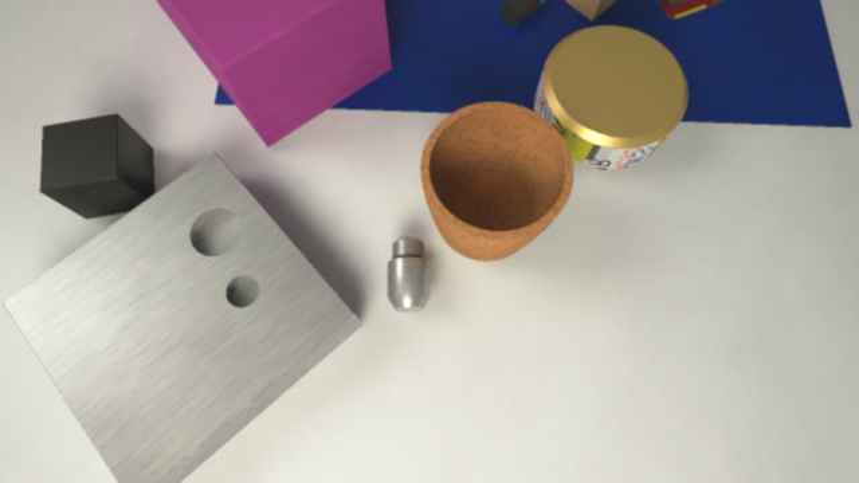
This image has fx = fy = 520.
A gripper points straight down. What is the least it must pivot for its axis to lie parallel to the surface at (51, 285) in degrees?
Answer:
90 degrees.
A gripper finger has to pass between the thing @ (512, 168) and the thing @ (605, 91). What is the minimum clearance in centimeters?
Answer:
2.5 cm.
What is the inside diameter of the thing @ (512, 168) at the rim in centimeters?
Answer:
6.7 cm.
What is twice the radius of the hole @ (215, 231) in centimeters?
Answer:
2.7 cm.
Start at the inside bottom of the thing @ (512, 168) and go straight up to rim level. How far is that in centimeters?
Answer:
5.3 cm.
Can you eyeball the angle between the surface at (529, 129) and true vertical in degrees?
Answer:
4 degrees.
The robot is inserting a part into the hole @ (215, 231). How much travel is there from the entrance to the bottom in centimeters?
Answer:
0.9 cm.
